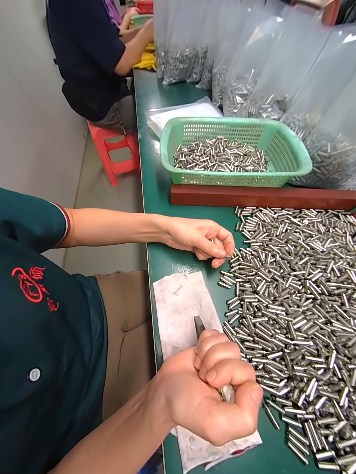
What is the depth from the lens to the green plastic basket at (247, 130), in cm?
36.5
